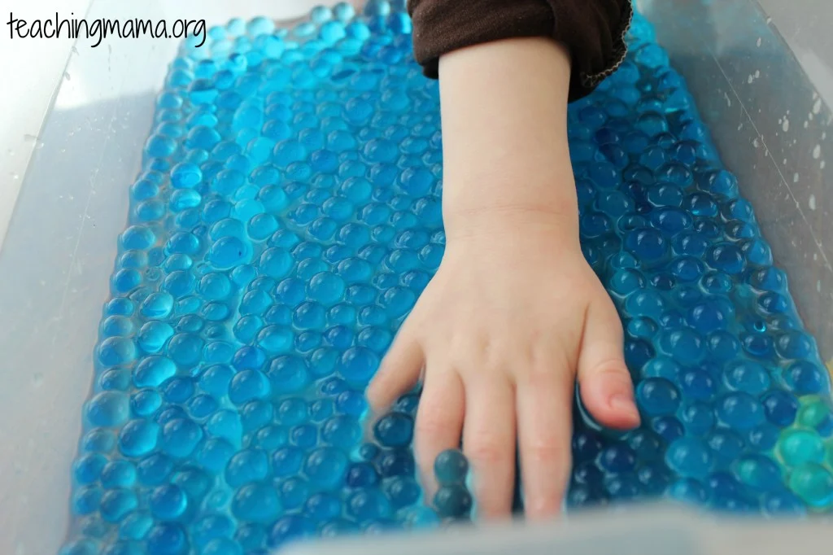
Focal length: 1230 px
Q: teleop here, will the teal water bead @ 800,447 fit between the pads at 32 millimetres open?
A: yes
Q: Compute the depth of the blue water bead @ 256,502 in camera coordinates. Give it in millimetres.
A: 378 millimetres
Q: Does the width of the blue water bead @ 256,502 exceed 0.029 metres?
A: no
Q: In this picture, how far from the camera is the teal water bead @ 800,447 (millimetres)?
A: 382 millimetres
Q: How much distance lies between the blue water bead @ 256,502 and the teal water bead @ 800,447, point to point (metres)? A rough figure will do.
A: 0.17 metres
